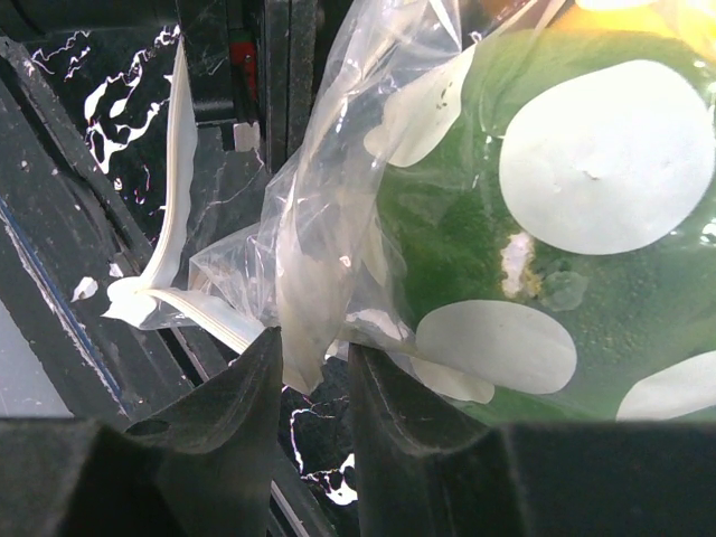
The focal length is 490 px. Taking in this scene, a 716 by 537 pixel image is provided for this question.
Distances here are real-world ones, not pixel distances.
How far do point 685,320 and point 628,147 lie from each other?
3.8 cm

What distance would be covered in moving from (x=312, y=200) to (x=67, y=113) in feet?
0.782

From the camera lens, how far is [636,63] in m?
0.098

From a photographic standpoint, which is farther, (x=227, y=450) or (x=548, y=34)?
(x=548, y=34)

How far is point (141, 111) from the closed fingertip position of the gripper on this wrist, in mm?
181

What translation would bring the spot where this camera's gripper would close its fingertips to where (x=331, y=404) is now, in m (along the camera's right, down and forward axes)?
(0.000, 0.050, 0.103)

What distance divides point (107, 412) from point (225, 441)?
0.310 m

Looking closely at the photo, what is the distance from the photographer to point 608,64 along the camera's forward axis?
99 mm

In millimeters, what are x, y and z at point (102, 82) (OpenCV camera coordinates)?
(-142, -104, 259)

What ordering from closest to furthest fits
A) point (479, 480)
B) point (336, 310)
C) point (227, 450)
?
point (479, 480) < point (227, 450) < point (336, 310)

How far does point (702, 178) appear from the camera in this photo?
0.319 ft

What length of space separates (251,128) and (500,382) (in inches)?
3.44

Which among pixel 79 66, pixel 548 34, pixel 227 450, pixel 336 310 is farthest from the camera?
pixel 79 66

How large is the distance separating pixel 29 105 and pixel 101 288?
122 millimetres

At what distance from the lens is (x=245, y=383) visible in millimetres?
97

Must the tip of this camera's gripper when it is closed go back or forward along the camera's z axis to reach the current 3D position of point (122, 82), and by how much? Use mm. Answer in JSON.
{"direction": "forward", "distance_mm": 105}

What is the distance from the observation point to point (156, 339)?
0.962ft

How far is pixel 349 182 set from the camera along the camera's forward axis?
114mm

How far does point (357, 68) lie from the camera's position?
11.5 centimetres

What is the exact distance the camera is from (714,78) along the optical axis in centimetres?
9.4

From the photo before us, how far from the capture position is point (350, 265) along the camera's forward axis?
12.0cm

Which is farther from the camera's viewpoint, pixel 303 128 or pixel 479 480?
pixel 303 128

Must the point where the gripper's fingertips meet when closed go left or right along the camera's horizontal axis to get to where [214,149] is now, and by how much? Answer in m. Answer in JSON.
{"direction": "left", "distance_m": 0.059}

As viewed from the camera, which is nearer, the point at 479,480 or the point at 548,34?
the point at 479,480

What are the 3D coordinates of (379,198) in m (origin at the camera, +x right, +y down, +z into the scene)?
(0.005, -0.017, 0.117)

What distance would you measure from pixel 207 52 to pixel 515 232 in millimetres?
79

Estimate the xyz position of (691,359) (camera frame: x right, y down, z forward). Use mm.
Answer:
(72, 20, 110)
